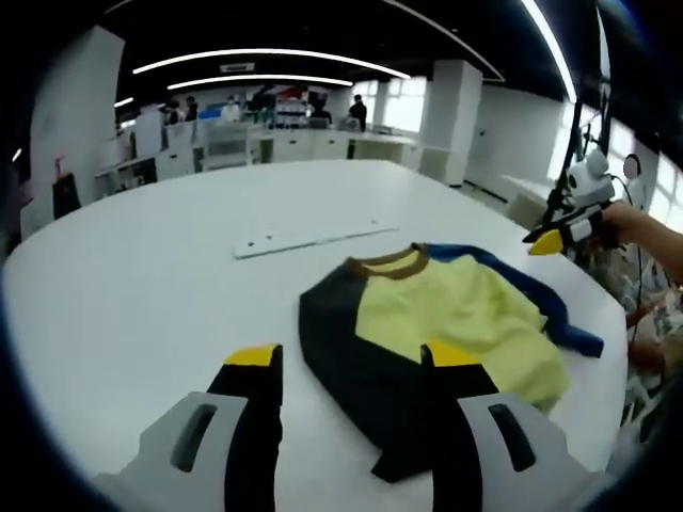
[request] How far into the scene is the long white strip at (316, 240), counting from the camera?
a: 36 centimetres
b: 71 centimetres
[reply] a
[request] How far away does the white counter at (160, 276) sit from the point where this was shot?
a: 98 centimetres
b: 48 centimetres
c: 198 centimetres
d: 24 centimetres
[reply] d
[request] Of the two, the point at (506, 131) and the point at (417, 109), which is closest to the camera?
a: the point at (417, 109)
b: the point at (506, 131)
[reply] b
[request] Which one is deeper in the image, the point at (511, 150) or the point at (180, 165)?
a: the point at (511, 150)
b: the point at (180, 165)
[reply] a
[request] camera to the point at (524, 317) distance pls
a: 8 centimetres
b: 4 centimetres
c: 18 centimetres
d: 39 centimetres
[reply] c
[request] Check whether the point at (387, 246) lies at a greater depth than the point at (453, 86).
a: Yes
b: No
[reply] b
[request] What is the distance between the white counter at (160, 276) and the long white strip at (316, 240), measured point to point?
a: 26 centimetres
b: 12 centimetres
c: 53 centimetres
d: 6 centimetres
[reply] a
